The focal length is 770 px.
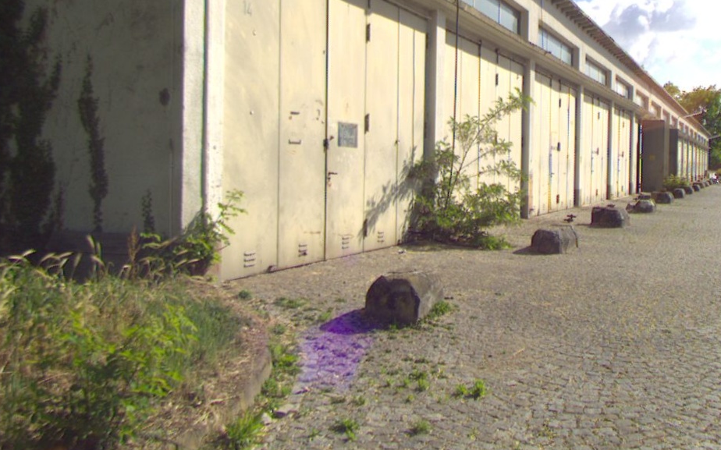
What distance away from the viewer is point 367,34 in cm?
1075

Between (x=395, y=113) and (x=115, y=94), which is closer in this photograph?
(x=115, y=94)

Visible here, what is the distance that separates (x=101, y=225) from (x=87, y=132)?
35.0 inches

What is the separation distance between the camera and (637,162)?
3583 centimetres

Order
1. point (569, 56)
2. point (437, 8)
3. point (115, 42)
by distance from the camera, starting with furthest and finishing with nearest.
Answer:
point (569, 56) → point (437, 8) → point (115, 42)

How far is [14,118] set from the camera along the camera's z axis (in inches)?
327

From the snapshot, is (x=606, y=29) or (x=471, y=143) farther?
(x=606, y=29)

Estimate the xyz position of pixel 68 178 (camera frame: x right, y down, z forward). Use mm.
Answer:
(-2870, -452, 8009)

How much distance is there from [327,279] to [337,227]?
1807mm

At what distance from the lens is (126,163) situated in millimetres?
7659

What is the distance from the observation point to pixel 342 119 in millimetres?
10203

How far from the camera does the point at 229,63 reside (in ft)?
26.5

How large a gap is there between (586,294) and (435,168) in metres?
5.27

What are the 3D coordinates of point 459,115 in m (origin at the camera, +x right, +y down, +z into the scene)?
(1.83, -1.95, 14.11)

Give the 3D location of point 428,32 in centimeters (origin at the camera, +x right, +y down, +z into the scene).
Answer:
(113, -306, 1259)

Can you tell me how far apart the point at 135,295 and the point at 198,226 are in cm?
170

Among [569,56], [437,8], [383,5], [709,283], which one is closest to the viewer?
[709,283]

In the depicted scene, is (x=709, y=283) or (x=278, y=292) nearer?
(x=278, y=292)

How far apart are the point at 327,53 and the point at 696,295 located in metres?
5.20

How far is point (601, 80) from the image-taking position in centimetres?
2435

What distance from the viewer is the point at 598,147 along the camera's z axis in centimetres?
2673

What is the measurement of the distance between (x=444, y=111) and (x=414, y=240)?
230cm

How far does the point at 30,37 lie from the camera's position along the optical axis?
805cm
